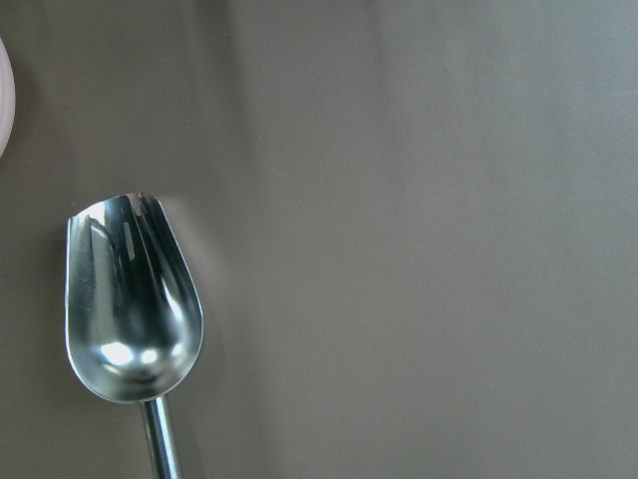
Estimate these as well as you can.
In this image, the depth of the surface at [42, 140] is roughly 34.7 cm.
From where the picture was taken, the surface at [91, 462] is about 36.5 cm away.
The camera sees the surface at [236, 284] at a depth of 35.4 cm.
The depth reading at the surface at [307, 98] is 34.4 cm.
